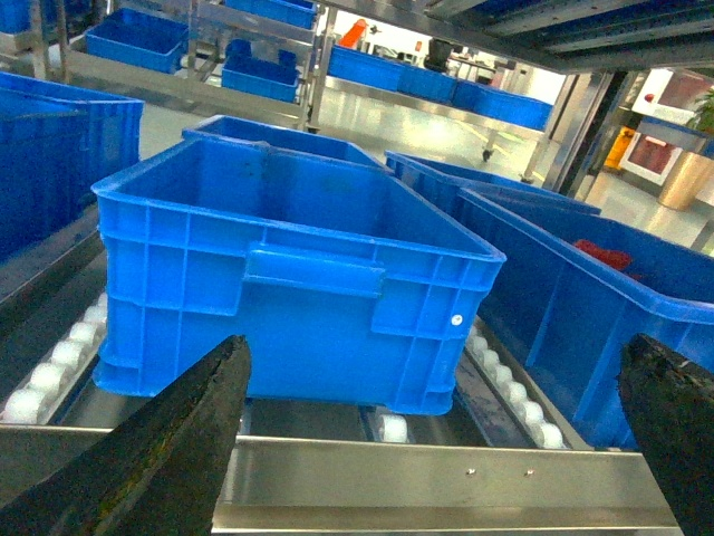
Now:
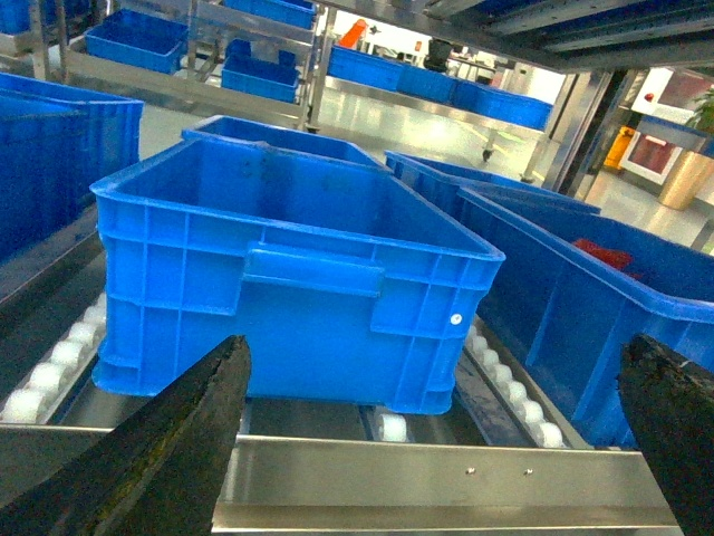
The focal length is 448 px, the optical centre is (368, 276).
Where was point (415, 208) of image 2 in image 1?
[416, 208]
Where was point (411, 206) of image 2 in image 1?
[411, 206]
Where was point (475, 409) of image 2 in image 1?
[476, 409]
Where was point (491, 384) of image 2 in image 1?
[491, 385]
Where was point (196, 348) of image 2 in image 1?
[197, 349]
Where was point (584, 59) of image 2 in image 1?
[584, 60]
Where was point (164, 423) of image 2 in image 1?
on the gripper
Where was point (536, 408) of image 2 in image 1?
[536, 408]
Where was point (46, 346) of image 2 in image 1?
[46, 347]
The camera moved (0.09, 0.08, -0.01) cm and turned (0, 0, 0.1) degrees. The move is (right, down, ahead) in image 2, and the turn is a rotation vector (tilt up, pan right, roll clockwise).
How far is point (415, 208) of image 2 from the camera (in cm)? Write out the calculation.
In image 1: (416, 208)
Lens distortion: small
Corrected for the turn = (416, 208) rotated by (0, 0, -0.1) degrees = (416, 208)
Parallax in x = 416 − 415 = 1 px, too small to triangulate
Depth by eye ≈ 59.3 cm
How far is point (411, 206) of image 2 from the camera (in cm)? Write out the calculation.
In image 1: (411, 206)
Lens distortion: small
Corrected for the turn = (411, 206) rotated by (0, 0, -0.1) degrees = (411, 206)
Parallax in x = 411 − 411 = 0 px, too small to triangulate
Depth by eye ≈ 61.0 cm
